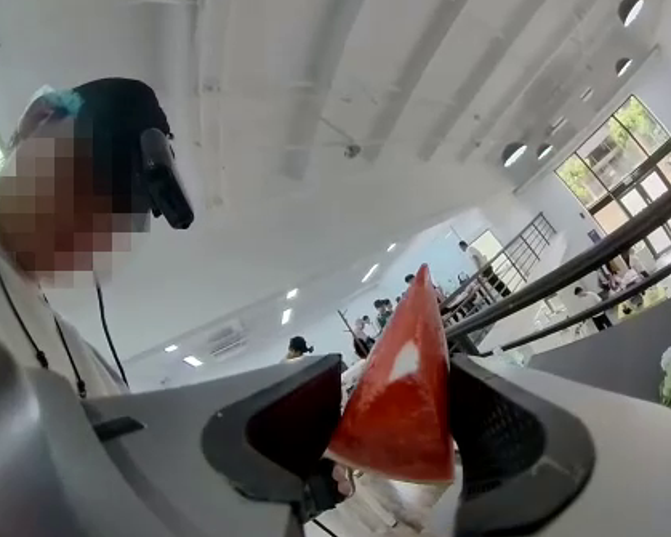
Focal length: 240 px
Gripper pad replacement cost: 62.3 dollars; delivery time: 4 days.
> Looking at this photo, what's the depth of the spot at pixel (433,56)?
Somewhere near 2.28 metres.
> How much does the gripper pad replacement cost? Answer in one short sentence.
The gripper pad replacement costs 62.3 dollars.
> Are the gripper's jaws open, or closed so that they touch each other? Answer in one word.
Open
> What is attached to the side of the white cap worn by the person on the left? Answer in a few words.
The cap is black, with a dark device attached.
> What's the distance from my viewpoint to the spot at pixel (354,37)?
It's about 1.83 metres away.
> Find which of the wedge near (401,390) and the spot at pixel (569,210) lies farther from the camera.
The more distant is the spot at pixel (569,210).
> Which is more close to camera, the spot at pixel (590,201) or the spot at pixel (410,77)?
Should be the spot at pixel (410,77).
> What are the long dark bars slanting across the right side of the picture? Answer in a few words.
A railing
